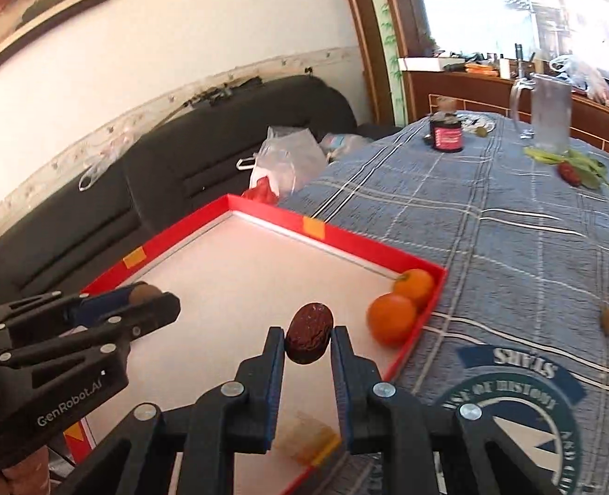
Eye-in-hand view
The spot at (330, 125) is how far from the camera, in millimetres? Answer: The camera is separated from the spot at (330, 125) by 1226 millimetres.
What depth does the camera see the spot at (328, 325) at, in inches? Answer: The spot at (328, 325) appears at a camera distance of 4.7 inches.
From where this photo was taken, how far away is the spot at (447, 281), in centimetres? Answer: The camera is separated from the spot at (447, 281) by 20.5 centimetres.
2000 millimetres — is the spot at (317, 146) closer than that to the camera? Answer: yep
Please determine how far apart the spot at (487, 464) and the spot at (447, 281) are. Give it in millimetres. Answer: Straight-line distance, the spot at (487, 464) to the spot at (447, 281): 179 millimetres.
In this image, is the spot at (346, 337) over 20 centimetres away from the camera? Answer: nope
